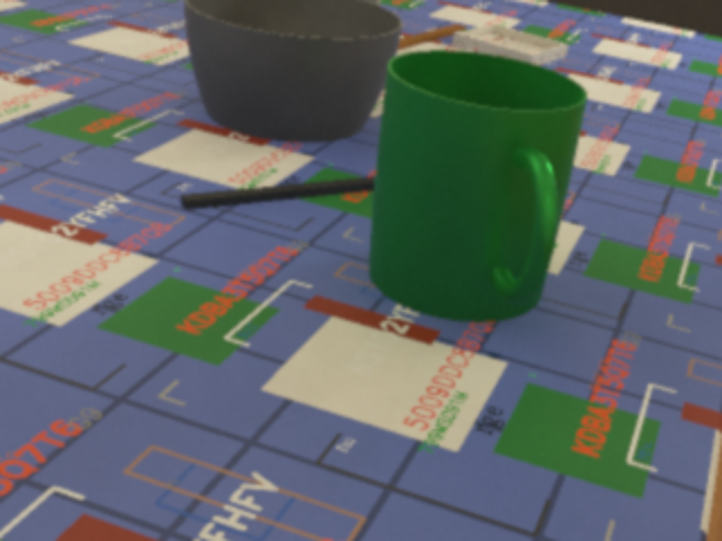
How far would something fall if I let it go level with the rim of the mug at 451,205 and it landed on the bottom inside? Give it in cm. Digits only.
11
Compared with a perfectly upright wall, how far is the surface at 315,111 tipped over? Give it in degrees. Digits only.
17
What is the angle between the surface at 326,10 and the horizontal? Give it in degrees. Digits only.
84
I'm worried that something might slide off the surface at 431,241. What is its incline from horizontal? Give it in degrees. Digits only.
88
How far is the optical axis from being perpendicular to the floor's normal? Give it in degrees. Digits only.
26
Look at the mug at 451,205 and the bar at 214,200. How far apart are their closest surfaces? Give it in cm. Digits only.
7
